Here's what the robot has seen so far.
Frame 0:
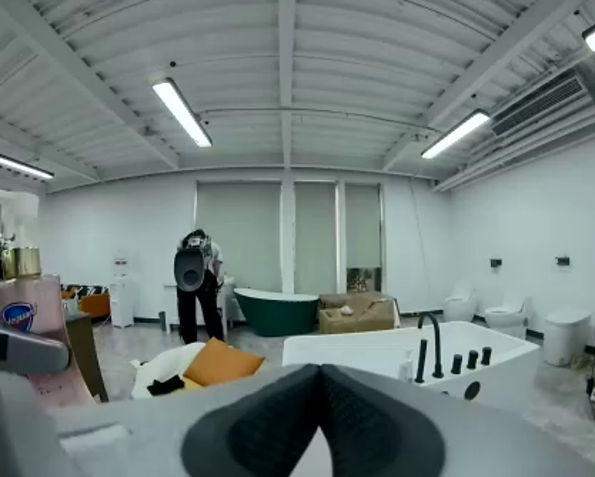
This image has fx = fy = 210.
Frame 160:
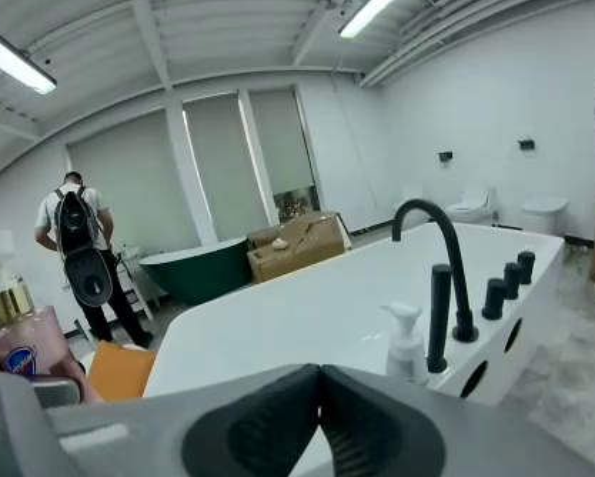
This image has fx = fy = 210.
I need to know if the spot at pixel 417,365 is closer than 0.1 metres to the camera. No
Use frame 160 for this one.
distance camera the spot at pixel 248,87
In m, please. 2.77 metres
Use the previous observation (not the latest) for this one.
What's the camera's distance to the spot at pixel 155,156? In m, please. 3.25 metres
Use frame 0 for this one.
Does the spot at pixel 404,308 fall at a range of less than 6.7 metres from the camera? Yes
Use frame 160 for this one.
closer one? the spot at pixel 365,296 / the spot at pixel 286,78 The spot at pixel 365,296
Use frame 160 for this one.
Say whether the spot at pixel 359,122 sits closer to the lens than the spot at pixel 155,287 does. No
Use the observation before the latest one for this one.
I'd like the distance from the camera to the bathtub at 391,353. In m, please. 1.32 metres
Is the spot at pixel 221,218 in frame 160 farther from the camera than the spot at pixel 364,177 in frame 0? No
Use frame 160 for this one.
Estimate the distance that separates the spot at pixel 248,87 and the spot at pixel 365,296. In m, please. 3.18 metres
